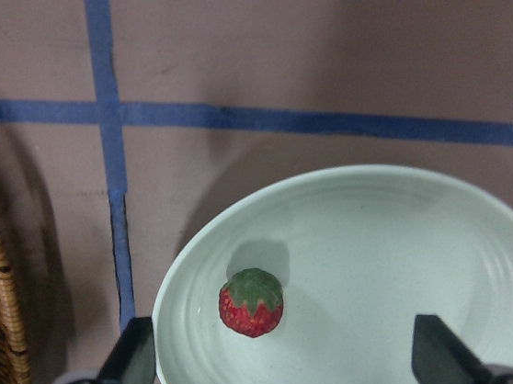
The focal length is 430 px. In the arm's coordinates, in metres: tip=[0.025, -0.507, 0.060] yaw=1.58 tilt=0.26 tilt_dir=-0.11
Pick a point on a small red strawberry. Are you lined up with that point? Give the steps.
Small red strawberry: at (251, 298)
Spot straight below the gripper: (281, 251)
Gap right in the image ≈ -0.013 m
Gap up in the image ≈ -0.011 m
Image right, in the arm's axes = (cos(yaw), sin(yaw)) = (cos(1.58), sin(1.58)) = (-0.009, 1.000)
Image up, in the arm's axes = (-sin(yaw), cos(yaw)) = (-1.000, -0.009)
Move = gap right · image right + gap up · image up = -0.013 · (-0.009, 1.000) + (-0.011) · (-1.000, -0.009) = (0.011, -0.013) m
Target = tip + move = (0.025, -0.507) + (0.011, -0.013) = (0.036, -0.520) m
Distance to move = √(0.011² + (-0.013)²) = 0.017 m
Lined up (within 0.02 m)? 0.017 < 0.02, so yes
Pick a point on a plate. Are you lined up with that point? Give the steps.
Plate: at (370, 247)
Spot straight below the gripper: (281, 251)
Gap right in the image ≈ 0.042 m
Gap up in the image ≈ 0.002 m
Image right, in the arm's axes = (cos(yaw), sin(yaw)) = (cos(1.58), sin(1.58)) = (-0.009, 1.000)
Image up, in the arm's axes = (-sin(yaw), cos(yaw)) = (-1.000, -0.009)
Move = gap right · image right + gap up · image up = 0.042 · (-0.009, 1.000) + 0.002 · (-1.000, -0.009) = (-0.002, 0.042) m
Target = tip + move = (0.025, -0.507) + (-0.002, 0.042) = (0.023, -0.465) m
Distance to move = √((-0.002)² + 0.042²) = 0.042 m
Lined up (within 0.02 m)? 0.042 ≥ 0.02, so no
